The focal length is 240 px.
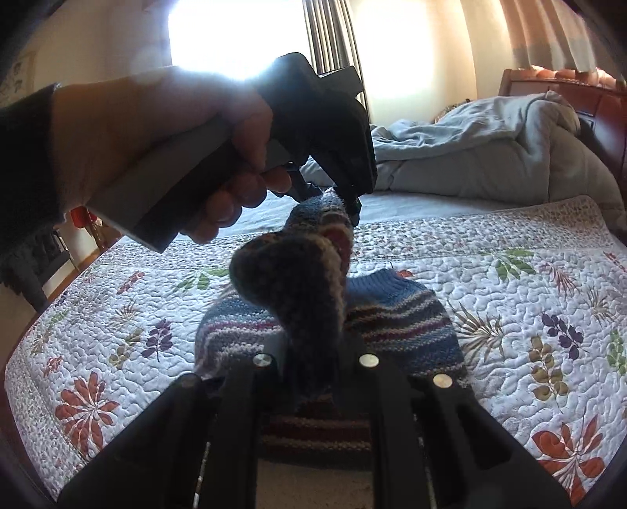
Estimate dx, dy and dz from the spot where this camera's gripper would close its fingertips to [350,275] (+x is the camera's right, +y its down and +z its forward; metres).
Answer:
(0.057, -0.006, 0.270)

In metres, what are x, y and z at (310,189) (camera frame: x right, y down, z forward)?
(-0.004, -0.067, 0.233)

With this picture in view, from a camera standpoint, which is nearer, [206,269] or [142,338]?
[142,338]

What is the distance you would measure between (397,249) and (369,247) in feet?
0.187

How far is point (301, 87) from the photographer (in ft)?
0.347

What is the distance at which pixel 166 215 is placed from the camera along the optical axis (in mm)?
89

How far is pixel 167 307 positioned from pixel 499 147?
891 millimetres

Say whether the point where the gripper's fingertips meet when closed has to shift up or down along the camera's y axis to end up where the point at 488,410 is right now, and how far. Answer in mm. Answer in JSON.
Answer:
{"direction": "down", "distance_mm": 117}

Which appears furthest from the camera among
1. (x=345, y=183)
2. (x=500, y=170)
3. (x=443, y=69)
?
(x=443, y=69)

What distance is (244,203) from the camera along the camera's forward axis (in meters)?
0.125

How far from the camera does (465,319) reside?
26.1cm

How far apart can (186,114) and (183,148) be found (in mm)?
15

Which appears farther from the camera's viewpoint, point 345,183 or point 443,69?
point 443,69

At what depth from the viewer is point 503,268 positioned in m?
0.315

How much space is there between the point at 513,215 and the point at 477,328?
15.14 inches

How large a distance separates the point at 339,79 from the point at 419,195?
1.897 feet

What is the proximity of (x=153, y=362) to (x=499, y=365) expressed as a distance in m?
0.458

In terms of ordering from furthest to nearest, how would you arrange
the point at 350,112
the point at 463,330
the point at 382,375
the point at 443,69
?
the point at 443,69
the point at 463,330
the point at 350,112
the point at 382,375

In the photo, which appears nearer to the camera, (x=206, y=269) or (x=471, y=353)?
(x=471, y=353)

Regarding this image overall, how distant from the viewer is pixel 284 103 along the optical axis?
115 millimetres

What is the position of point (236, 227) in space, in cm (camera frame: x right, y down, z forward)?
(-24.0, -9.0, 70.8)

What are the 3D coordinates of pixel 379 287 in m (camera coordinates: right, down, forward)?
(0.091, 0.043, 0.331)

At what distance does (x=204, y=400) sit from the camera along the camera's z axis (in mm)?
65

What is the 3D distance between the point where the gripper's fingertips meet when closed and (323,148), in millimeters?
119

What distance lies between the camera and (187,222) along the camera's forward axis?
0.330ft

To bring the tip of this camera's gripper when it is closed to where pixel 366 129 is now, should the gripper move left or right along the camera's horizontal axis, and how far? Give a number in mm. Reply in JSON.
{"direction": "right", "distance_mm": 32}

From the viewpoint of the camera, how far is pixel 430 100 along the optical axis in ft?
4.658
